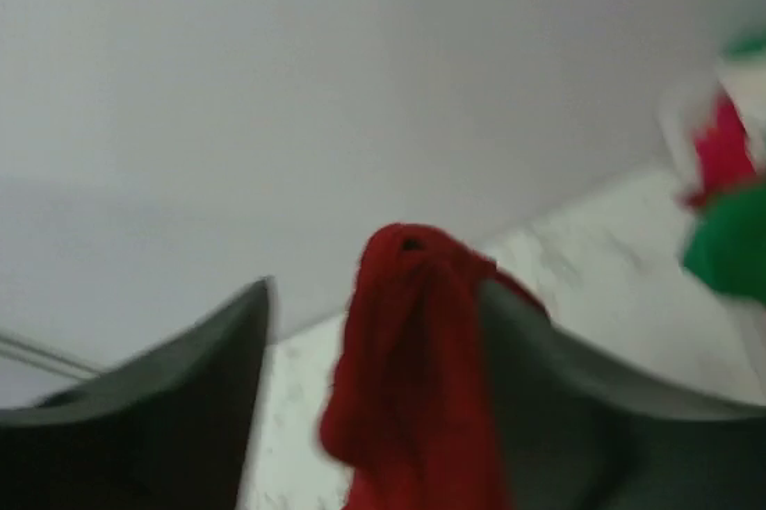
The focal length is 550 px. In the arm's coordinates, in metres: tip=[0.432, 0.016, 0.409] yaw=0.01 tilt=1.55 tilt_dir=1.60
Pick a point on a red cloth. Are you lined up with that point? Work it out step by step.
Red cloth: pixel (406, 418)
Spot straight below the gripper: (393, 305)
Offset right in the image ~ -0.015 m, ignoring height (the point only appears right of the landing spot because of the viewpoint)
Offset up in the image ~ -0.022 m
Image right, in the arm's axes = (cos(yaw), sin(yaw)) = (cos(0.01), sin(0.01)) = (1.000, 0.010)
Image up, in the arm's axes = (-sin(yaw), cos(yaw)) = (-0.010, 1.000)
Move = offset right * image right + offset up * image up = -0.015 * (1.000, 0.010) + (-0.022) * (-0.010, 1.000) = (-0.015, -0.022) m
Target = tip + move = (0.432, 0.016) + (-0.015, -0.022) = (0.417, -0.006) m
Distance to move = sqrt((-0.015)**2 + (-0.022)**2) = 0.027 m
Lined up (within 0.02 m)? 0.027 >= 0.02, so no
